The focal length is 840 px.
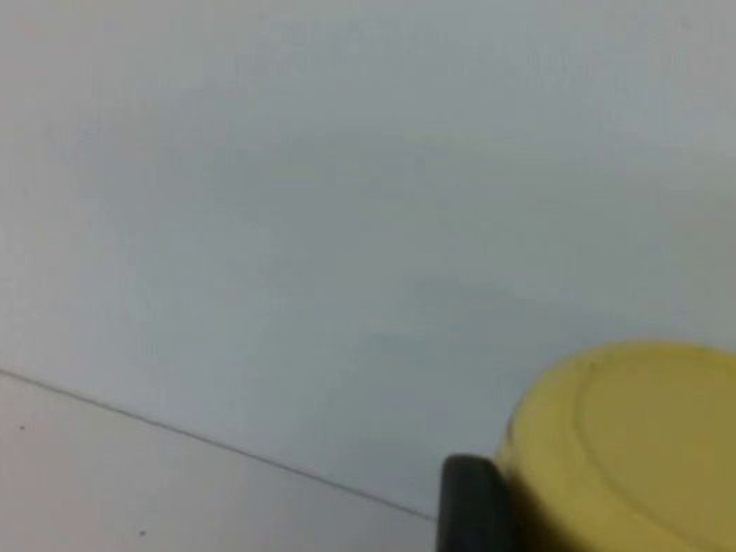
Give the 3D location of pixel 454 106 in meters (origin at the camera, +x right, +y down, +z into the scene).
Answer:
(0.023, -0.046, 0.229)

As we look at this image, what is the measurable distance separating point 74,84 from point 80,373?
16.7cm

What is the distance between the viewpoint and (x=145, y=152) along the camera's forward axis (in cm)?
28.7

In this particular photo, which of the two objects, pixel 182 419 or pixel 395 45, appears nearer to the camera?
pixel 395 45

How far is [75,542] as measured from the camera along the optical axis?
344 mm

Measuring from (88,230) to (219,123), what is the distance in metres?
0.093

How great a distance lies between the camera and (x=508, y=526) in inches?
3.73

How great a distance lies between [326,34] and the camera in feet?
0.751

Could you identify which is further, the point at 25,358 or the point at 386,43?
the point at 25,358

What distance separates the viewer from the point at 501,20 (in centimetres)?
20.8

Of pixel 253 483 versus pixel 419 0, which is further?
pixel 253 483

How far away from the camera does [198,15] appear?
0.241m

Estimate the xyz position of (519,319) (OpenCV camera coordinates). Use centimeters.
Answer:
(4.9, 1.4, 26.9)

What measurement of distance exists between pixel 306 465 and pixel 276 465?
13 mm

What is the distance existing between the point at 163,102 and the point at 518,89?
115 mm

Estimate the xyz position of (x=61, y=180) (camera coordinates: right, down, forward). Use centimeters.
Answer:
(-11.3, -3.6, 31.4)

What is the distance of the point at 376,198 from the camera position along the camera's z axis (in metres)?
0.261

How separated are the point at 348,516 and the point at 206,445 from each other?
0.073 meters

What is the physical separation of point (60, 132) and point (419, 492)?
19.8cm

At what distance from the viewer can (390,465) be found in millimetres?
348

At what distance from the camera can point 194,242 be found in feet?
1.013
